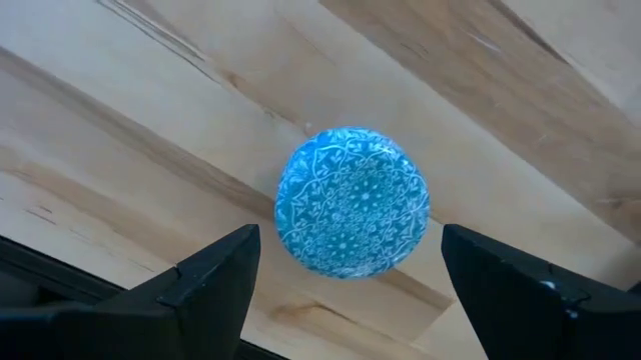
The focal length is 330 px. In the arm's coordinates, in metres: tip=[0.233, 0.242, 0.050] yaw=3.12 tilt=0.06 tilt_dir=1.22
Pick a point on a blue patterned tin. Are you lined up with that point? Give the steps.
Blue patterned tin: at (353, 217)
Spot straight below the gripper: (354, 208)
Error right in the image ≈ -0.001 m
Error up in the image ≈ -0.004 m
Image right, in the arm's axes = (cos(yaw), sin(yaw)) = (cos(3.12), sin(3.12)) = (-1.000, 0.022)
Image up, in the arm's axes = (-sin(yaw), cos(yaw)) = (-0.022, -1.000)
Move = error right · image right + error up · image up = -0.001 · (-1.000, 0.022) + (-0.004) · (-0.022, -1.000) = (0.001, 0.004) m
Target = tip + move = (0.233, 0.242) + (0.001, 0.004) = (0.234, 0.246) m
Distance to move = √(0.001² + 0.004²) = 0.004 m
Lined up (within 0.02 m)? 0.004 < 0.02, so yes
